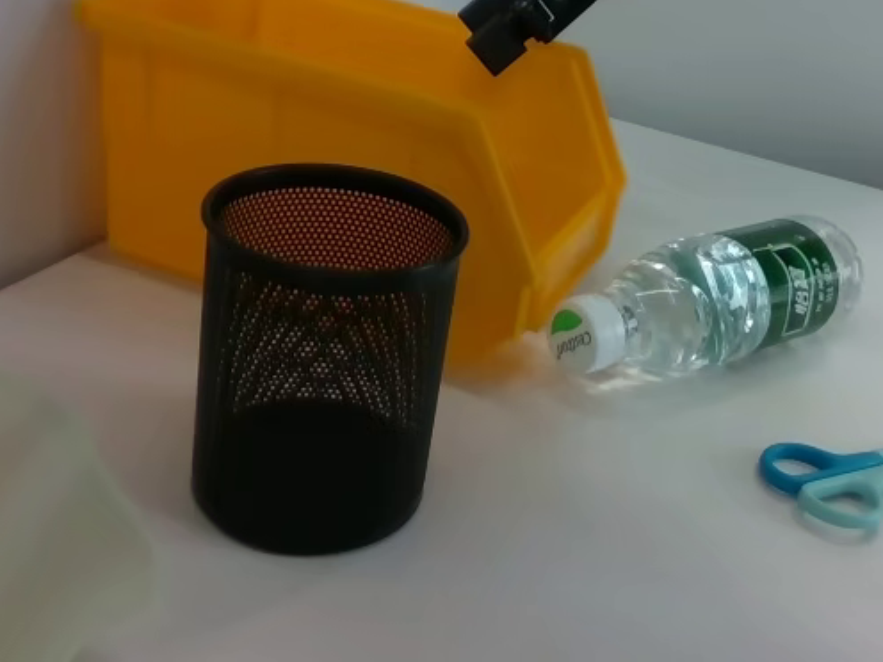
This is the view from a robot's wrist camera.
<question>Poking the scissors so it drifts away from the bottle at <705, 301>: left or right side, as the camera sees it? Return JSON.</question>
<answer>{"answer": "left"}</answer>
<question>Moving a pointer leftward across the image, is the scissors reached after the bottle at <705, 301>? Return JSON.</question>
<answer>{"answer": "no"}</answer>
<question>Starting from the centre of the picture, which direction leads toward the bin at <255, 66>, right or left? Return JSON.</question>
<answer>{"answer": "left"}</answer>
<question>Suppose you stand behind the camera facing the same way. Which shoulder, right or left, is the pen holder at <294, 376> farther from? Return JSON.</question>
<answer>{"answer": "right"}</answer>
